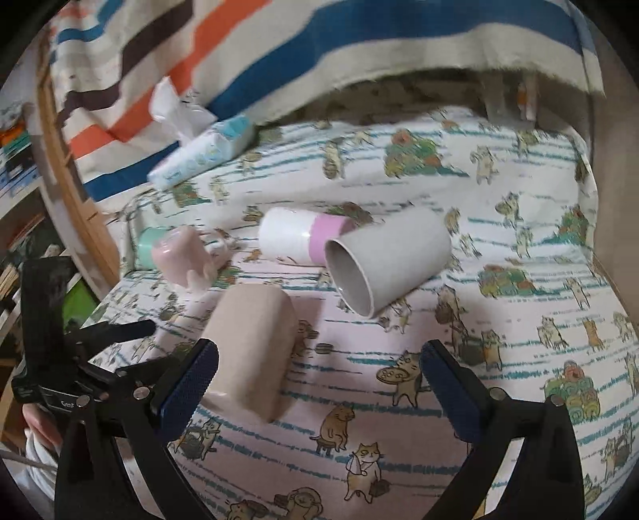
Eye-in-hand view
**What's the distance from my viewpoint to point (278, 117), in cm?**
36.9

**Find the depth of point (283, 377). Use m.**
0.206

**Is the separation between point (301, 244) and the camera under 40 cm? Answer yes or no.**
yes

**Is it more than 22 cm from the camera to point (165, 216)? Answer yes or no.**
yes

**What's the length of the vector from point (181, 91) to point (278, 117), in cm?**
22.6

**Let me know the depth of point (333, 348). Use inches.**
8.7

